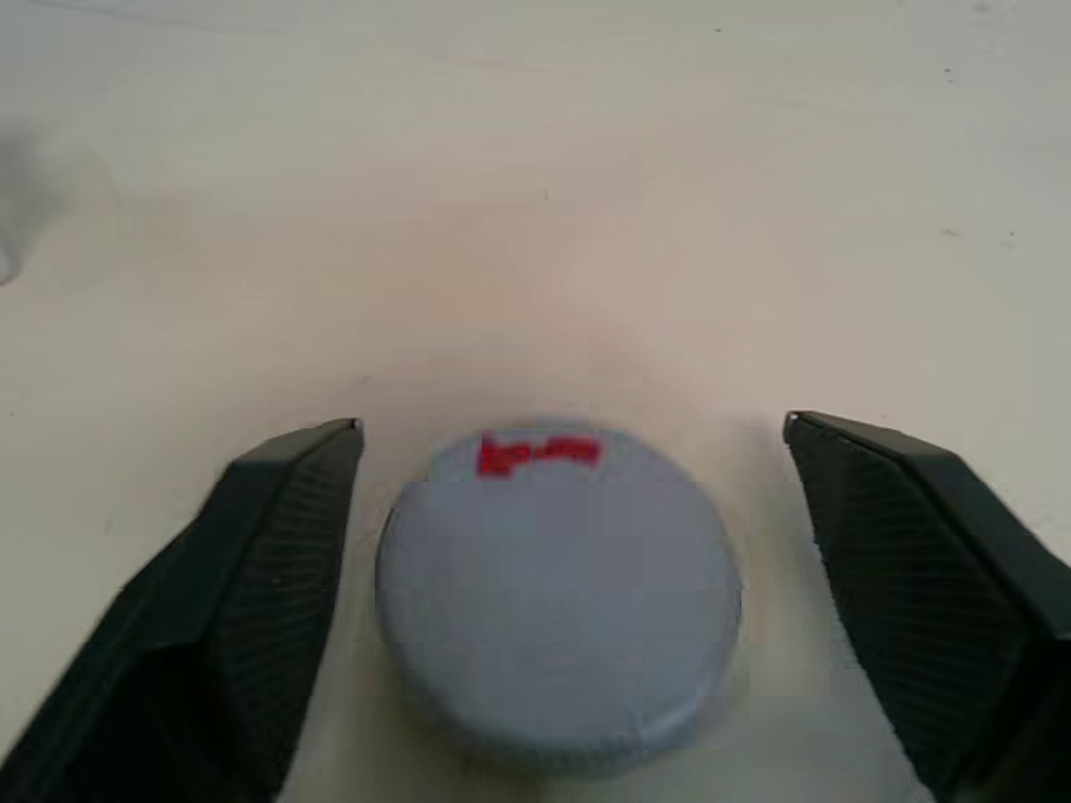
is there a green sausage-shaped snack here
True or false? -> False.
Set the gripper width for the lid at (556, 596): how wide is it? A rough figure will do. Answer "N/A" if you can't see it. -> 4 cm.
